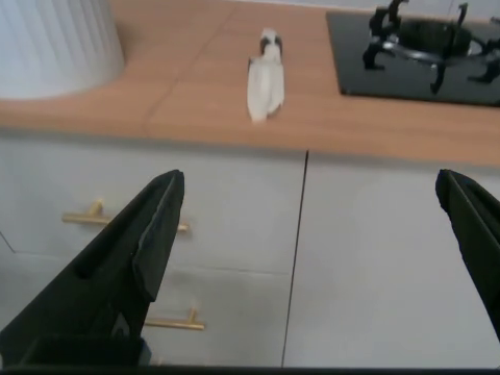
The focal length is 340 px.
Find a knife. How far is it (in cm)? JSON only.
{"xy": [265, 83], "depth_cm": 36.5}
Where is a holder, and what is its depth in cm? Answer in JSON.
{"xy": [39, 47], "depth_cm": 32.0}
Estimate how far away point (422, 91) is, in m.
0.41
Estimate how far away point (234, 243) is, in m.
0.49
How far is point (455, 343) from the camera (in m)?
0.69
